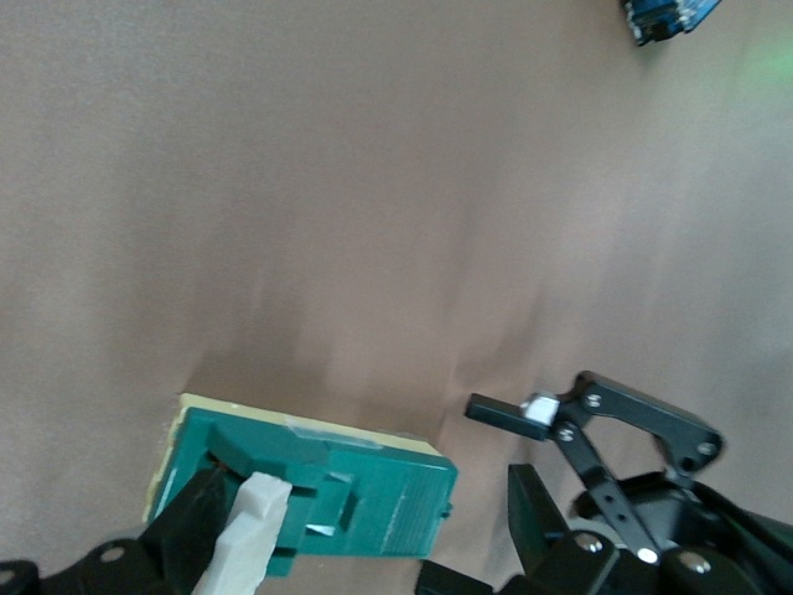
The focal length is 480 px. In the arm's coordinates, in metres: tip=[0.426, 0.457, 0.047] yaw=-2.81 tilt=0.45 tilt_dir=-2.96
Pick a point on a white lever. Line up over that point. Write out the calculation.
White lever: at (254, 534)
Spot straight below the gripper: (338, 438)
Offset right in the image ≈ -0.040 m
Offset up in the image ≈ 0.002 m
Image right, in the arm's axes = (cos(yaw), sin(yaw)) = (cos(-2.81), sin(-2.81)) = (-0.946, -0.326)
Image up, in the arm's axes = (-sin(yaw), cos(yaw)) = (0.326, -0.946)
Move = offset right × image right + offset up × image up = -0.040 × (-0.946, -0.326) + 0.002 × (0.326, -0.946) = (0.038, 0.011) m
Goal = tip + move = (0.426, 0.457) + (0.038, 0.011) = (0.464, 0.468) m
Distance to move = √(0.038² + 0.011²) = 0.040 m
Lined up to begin with (within 0.02 m)? 0.040 ≥ 0.02, so no
